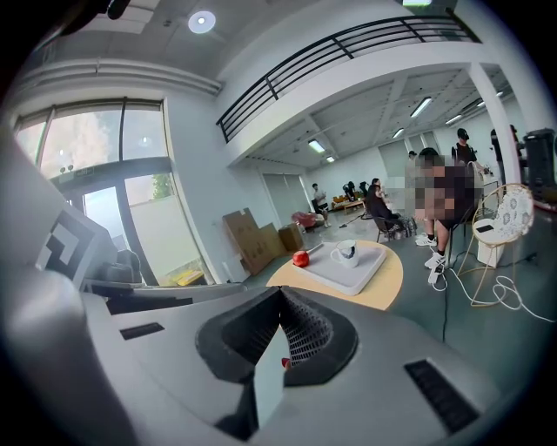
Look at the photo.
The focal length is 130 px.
Prompt: How far is the spot at pixel (363,275) from where the picture was taken in meters?
Response: 0.40 m

Prompt: The cup and the spot at pixel (329,194): which is further from the camera?
Response: the spot at pixel (329,194)

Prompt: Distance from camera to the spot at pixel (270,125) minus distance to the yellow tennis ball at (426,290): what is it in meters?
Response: not in frame

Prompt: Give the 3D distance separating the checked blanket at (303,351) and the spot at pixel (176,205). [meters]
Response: checked blanket not visible

